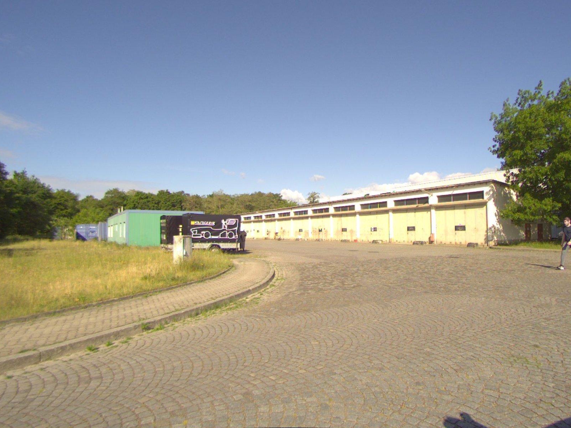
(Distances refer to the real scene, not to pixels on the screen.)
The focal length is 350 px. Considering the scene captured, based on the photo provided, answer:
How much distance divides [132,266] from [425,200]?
33227mm

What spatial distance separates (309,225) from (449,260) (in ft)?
135

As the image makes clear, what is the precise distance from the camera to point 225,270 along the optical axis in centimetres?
1181

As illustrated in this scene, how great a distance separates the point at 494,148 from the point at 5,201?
6315cm

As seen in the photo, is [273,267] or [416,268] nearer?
[416,268]

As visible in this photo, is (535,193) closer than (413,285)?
No

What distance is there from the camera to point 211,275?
10685 mm

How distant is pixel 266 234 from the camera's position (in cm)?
7155

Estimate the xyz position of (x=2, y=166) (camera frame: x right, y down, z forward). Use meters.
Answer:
(-41.00, -6.61, 51.57)

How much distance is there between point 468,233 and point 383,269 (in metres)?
23.9

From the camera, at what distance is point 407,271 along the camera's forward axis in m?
12.0

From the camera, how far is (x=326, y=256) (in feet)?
60.8

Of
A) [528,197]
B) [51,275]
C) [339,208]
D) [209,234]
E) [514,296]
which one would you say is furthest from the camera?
[339,208]

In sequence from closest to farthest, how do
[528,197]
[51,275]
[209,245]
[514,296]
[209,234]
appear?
[514,296] → [51,275] → [209,245] → [209,234] → [528,197]

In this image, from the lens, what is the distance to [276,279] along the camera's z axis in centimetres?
1123

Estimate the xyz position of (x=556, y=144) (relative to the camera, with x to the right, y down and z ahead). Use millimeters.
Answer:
(19554, -4828, 25095)

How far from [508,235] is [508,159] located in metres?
8.01

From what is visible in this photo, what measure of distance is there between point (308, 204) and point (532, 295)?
49.7 m

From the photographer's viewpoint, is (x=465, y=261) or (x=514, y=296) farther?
(x=465, y=261)

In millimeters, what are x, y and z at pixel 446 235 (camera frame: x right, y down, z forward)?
(16015, 2009, 34579)

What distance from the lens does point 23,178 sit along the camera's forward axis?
75.5 m

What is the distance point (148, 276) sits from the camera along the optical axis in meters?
9.00

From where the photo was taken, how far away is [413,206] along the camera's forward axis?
38.4 meters
